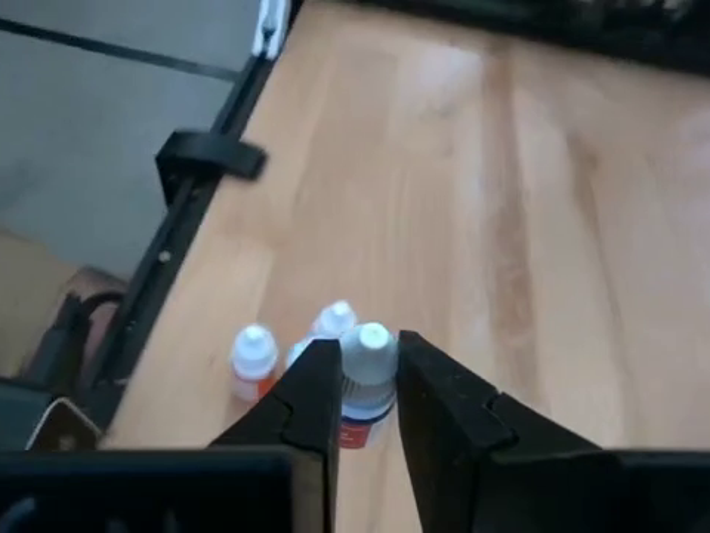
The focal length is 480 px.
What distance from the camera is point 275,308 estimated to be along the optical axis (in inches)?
9.15

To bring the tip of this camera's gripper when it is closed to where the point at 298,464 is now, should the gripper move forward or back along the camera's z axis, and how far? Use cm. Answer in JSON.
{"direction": "back", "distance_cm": 7.3}

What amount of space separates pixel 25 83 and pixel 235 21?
0.811 metres

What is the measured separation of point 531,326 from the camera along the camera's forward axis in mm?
254

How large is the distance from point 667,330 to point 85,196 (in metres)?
1.337

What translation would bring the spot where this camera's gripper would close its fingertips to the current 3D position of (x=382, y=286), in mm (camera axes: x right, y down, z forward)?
(11, -8, 142)

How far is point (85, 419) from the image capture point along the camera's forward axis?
0.519 feet

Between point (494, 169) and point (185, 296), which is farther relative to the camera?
point (494, 169)

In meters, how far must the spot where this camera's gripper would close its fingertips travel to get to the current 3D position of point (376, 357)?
0.005

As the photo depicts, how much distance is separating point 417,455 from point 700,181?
367 millimetres

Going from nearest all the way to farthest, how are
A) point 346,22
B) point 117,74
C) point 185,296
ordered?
point 185,296 < point 346,22 < point 117,74

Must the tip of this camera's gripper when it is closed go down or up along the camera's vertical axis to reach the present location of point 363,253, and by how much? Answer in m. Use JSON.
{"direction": "up", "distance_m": 0.026}

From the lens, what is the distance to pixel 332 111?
0.332 metres

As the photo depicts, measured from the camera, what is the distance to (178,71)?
1.625 meters

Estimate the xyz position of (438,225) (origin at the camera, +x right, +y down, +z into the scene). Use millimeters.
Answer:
(48, -24, 285)

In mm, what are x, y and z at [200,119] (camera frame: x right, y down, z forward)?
(-493, -469, 1497)

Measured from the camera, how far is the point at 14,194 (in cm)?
120.1

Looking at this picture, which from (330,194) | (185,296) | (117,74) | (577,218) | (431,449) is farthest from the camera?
(117,74)

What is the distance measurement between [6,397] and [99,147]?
4.696ft

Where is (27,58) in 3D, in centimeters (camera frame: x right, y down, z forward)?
(-111.2, -70.6, 154.2)

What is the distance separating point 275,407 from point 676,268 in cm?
30.6

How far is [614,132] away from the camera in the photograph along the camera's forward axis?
373 mm

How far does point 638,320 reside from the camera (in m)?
0.269

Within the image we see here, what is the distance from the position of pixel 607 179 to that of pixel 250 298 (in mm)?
256

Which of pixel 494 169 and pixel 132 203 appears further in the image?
pixel 132 203

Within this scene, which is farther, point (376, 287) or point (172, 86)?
point (172, 86)

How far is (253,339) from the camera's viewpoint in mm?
173
